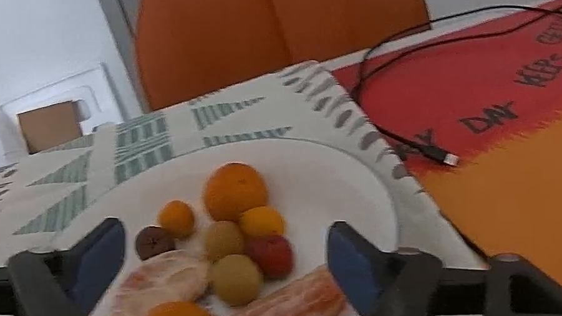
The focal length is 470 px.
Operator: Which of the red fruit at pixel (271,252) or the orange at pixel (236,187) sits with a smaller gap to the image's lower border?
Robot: The red fruit.
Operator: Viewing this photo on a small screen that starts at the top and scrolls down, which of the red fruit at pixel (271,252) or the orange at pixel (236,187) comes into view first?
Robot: The orange.
